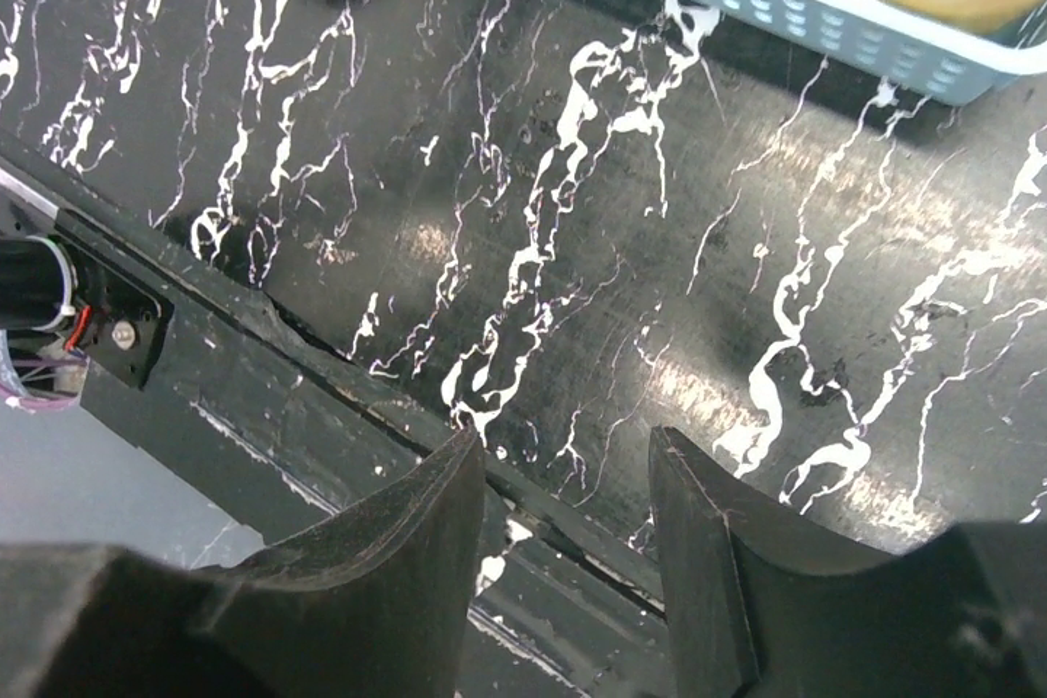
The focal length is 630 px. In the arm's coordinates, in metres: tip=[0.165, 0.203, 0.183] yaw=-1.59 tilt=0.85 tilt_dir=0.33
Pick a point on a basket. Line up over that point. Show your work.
Basket: at (825, 29)
Where the gripper would land: (681, 360)
Gap right in the image ≈ 0.061 m
Gap up in the image ≈ 0.132 m
Image right, in the arm's axes = (cos(yaw), sin(yaw)) = (cos(-1.59), sin(-1.59)) = (-0.019, -1.000)
Image up, in the arm's axes = (-sin(yaw), cos(yaw)) = (1.000, -0.019)
Move = gap right · image right + gap up · image up = 0.061 · (-0.019, -1.000) + 0.132 · (1.000, -0.019) = (0.131, -0.064) m
Goal = tip + move = (0.165, 0.203) + (0.131, -0.064) = (0.296, 0.139) m
Distance to move = √(0.131² + (-0.064)²) = 0.146 m
Lined up before moving (within 0.02 m)? 0.146 ≥ 0.02, so no
